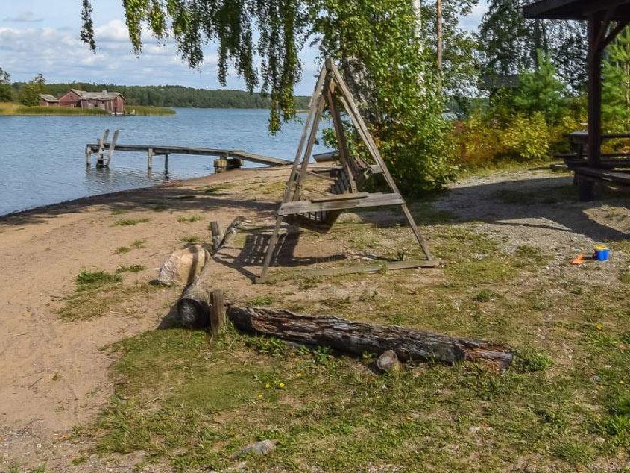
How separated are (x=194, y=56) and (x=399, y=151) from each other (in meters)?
4.01

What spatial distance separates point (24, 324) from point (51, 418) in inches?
112

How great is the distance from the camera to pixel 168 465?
4846 mm

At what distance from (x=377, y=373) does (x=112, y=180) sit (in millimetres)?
27312

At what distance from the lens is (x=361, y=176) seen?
986 centimetres

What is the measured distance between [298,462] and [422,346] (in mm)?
1652

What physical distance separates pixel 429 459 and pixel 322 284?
4.01 meters

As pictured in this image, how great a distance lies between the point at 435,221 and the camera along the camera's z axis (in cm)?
1145

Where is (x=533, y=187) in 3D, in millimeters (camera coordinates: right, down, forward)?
(4106, -939, 13993)

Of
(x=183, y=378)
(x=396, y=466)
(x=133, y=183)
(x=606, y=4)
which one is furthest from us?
(x=133, y=183)

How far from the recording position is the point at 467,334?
6.56 m

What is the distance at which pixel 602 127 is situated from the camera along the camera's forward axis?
55.0 feet

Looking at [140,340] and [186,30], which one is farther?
[186,30]

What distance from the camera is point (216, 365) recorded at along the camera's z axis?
21.1 feet

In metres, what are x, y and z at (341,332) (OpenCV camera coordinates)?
(0.23, 0.74, 6.30)

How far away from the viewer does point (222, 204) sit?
15.5 m

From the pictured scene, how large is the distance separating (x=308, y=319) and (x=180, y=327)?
61.5 inches

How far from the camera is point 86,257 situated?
11.3 meters

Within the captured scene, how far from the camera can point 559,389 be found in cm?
532

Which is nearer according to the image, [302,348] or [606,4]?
[302,348]

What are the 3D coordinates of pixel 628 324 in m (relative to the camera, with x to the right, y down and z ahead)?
(2.70, 0.73, 6.55)

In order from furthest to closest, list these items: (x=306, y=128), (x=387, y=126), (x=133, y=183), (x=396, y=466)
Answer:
1. (x=133, y=183)
2. (x=387, y=126)
3. (x=306, y=128)
4. (x=396, y=466)
